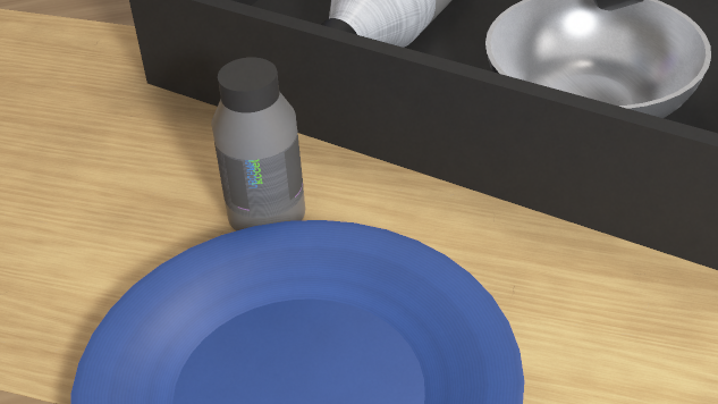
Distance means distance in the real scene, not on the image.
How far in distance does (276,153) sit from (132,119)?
6.30 inches

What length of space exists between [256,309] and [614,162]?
0.193 m

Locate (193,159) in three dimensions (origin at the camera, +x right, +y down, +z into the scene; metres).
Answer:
(-0.099, -0.025, 0.626)

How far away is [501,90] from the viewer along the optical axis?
540 mm

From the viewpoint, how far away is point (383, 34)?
2.154 ft

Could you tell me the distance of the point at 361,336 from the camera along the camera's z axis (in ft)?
1.672

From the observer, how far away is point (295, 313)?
0.523 metres

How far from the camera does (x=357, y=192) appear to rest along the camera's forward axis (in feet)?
1.957

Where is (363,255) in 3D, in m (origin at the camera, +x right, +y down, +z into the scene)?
(0.002, 0.028, 0.538)

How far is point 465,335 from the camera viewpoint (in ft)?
1.627

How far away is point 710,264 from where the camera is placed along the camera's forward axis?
1.766 ft

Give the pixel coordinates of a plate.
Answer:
(300, 373)

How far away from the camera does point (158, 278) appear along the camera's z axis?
1.730 ft

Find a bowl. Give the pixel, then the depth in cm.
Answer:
(601, 50), 66.7 cm
